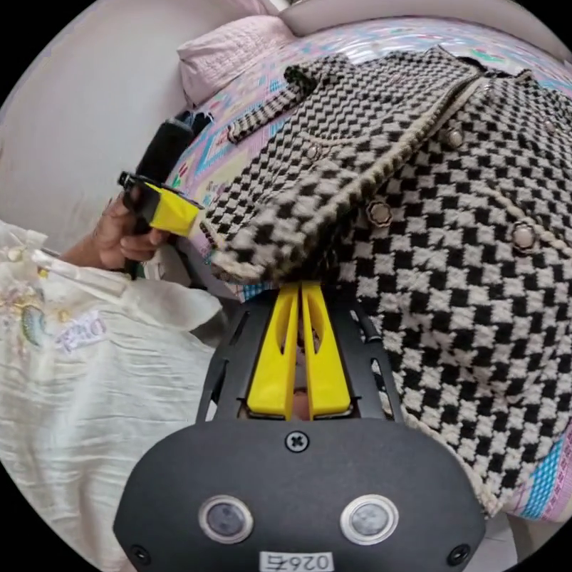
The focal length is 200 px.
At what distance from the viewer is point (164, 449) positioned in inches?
1.60

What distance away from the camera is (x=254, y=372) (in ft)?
0.24

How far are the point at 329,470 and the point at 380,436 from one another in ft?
0.06

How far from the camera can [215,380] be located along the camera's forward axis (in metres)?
0.07

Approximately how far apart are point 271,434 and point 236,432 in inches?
0.39

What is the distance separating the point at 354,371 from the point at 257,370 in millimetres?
36

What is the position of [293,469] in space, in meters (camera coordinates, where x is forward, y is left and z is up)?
(0.037, -0.001, -0.045)

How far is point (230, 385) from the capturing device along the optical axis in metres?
0.07

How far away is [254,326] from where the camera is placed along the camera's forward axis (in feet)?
0.29

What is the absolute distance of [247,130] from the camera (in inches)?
12.52

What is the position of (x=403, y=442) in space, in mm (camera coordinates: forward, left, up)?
(38, -31, -42)

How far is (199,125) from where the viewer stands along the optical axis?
1.990 ft

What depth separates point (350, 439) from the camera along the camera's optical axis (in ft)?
0.14

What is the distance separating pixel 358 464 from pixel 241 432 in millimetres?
32

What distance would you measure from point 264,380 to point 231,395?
1.3 cm

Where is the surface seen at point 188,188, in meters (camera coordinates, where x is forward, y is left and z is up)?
(0.437, 0.243, 0.239)

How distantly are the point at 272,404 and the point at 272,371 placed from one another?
0.043ft

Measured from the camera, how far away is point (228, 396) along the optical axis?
6.3 centimetres
